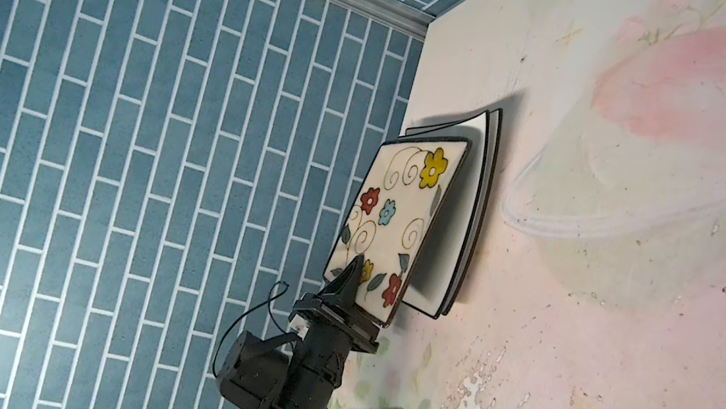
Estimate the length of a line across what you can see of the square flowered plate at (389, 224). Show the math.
True size: about 19.6 cm
Edge pixels: (355, 298), (425, 140)
Size in the image = sqrt((425 - 355)^2 + (298 - 140)^2) = 173 px
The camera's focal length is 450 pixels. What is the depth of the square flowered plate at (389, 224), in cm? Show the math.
Depth = focal length * true size / size in the image = 450 * 19.6 / 173 = 51.0 cm
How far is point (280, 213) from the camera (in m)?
0.78
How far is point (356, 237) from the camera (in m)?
0.60
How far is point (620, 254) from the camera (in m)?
0.33
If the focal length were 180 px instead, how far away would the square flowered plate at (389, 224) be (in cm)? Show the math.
Depth = focal length * true size / size in the image = 180 * 19.6 / 173 = 20.4 cm
